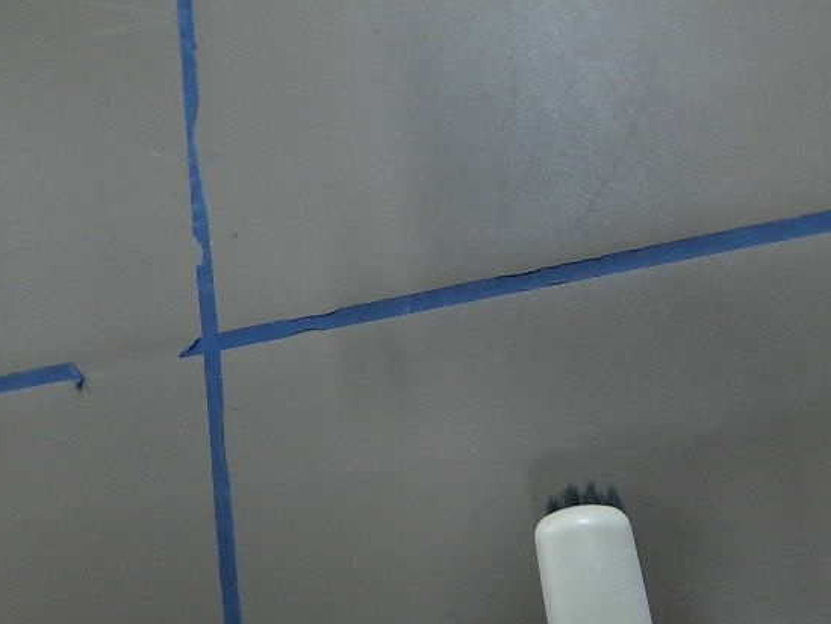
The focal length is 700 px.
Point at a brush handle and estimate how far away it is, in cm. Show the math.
Position in the image: (597, 608)
Edge pixels: (548, 623), (647, 604)
Span in pixels = √((647 − 548)² + (623 − 604)²) = 101 px
Real span ≈ 3.9 cm
Depth = focal length × real span ÷ span in pixels = 700 × 3.9 ÷ 101 = 27.0 cm
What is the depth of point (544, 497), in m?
0.337
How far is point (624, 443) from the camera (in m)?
0.333
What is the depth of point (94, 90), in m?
0.422
